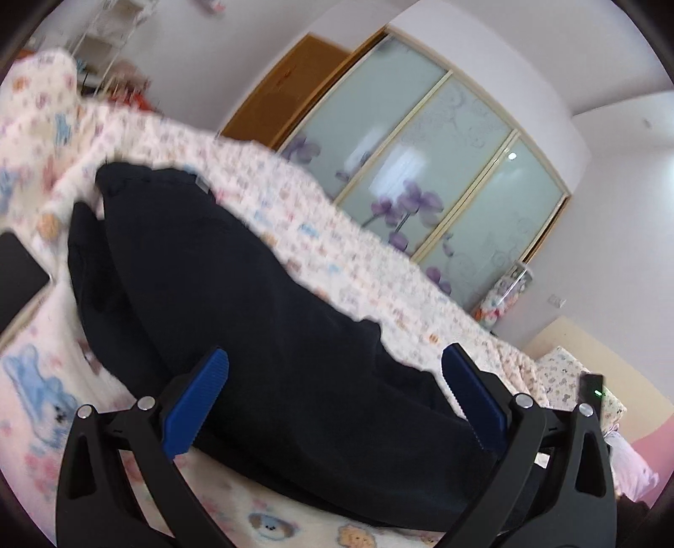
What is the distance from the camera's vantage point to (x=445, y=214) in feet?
6.98

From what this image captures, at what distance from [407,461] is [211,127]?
138.70 inches

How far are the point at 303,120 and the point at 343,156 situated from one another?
53.1 cm

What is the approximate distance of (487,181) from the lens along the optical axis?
78.28 inches

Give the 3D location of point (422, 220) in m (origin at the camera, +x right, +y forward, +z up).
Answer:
(0.760, 2.172, 0.485)

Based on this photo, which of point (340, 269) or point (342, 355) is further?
point (340, 269)

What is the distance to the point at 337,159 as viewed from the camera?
214.6cm

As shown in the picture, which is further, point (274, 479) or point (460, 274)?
point (460, 274)

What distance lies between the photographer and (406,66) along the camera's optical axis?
5.911 ft

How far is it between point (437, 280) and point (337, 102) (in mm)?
1912

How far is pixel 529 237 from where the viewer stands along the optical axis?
80.53 inches

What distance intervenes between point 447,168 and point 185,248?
7.728 ft

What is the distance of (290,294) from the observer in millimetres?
244

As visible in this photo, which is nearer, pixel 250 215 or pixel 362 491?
pixel 362 491

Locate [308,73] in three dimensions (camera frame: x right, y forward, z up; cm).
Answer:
(-32.8, 237.0, 239.3)

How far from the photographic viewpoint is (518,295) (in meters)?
1.91

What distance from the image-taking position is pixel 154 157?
0.940ft

